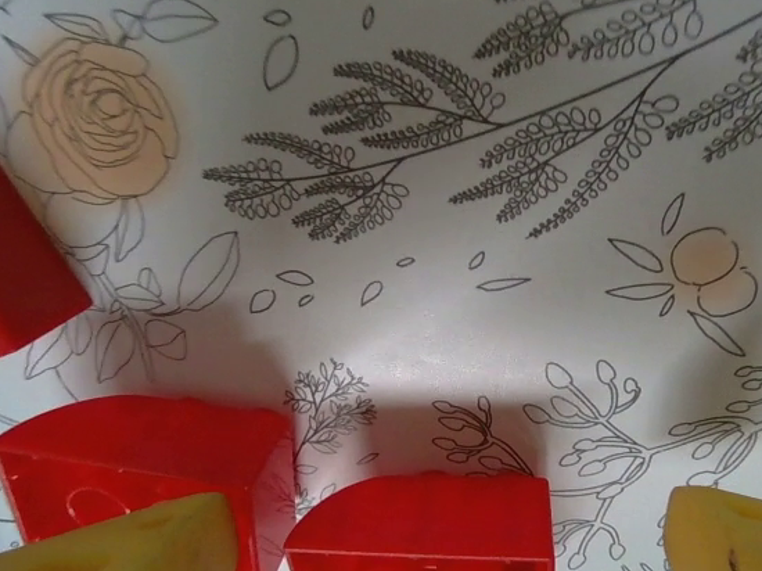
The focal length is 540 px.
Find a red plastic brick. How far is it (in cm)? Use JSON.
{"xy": [432, 557], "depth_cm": 9.1}
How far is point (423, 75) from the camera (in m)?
0.082
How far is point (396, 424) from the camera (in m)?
0.111
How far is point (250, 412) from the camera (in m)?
0.111
